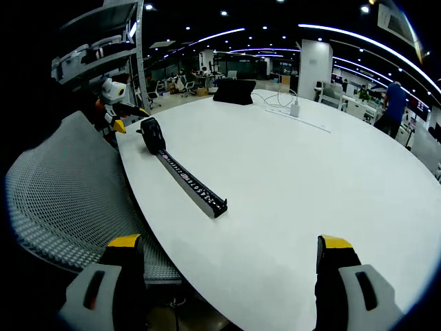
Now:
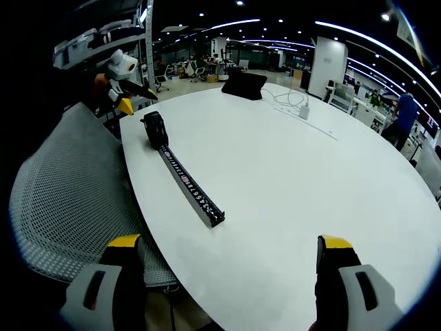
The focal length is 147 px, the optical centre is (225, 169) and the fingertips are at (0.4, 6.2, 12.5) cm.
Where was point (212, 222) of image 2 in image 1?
[215, 212]
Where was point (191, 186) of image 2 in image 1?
[191, 181]
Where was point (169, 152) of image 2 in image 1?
[167, 154]
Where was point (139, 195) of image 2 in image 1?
[138, 196]
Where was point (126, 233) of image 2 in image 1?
[126, 232]
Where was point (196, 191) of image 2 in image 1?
[196, 185]
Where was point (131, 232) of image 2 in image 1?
[131, 231]
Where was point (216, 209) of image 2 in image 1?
[218, 199]
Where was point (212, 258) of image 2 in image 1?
[217, 247]
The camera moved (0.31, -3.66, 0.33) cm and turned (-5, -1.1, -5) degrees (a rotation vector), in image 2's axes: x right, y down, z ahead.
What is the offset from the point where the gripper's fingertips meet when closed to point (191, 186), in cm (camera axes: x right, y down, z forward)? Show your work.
Same point in image 1: (191, 181)
Lens distortion: small
Without the rotation = (191, 181) rotated by (5, 1.1, 5) degrees = (194, 165)
Shift in y = 165 − 186 = -21 px
Pixels from centre = 165 − 169 = -4 px
Depth = (focal length × move down − pixels from centre × move ahead) / shift = (147 × (-3.66) − (-4) × 0.33) / (-21) = (-538.02 − (-1.32)) / (-21) = -536.7 / (-21) = 25.6 cm
Right of the camera ≈ -6.1 cm
Down from the camera ≈ 3.0 cm
Offset = (right, down, depth) − fingertips = (-6.1, 3.0, 25.6) − (0.4, 6.2, 12.5) = (-6.5, -3.2, 13.1) cm
If I closed now, would that point be between the fingertips? no
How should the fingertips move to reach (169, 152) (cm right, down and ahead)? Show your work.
Same point in image 1: (167, 154)
Lens distortion: small
Without the rotation = (167, 154) rotated by (5, 1.1, 5) degrees = (172, 136)
Shift in y = 136 − 152 = -16 px
Pixels from centre = 136 − 169 = -33 px
Depth = (focal length × move down − pixels from centre × move ahead) / shift = (147 × (-3.66) − (-33) × 0.33) / (-16) = (-538.02 − (-10.89)) / (-16) = -527.13 / (-16) = 32.9 cm
Right of the camera ≈ -13.3 cm
Down from the camera ≈ -4.2 cm
Offset = (right, down, depth) − fingertips = (-13.3, -4.2, 32.9) − (0.4, 6.2, 12.5) = (-13.7, -10.4, 20.4) cm
If I closed now, would that point be between the fingertips? no
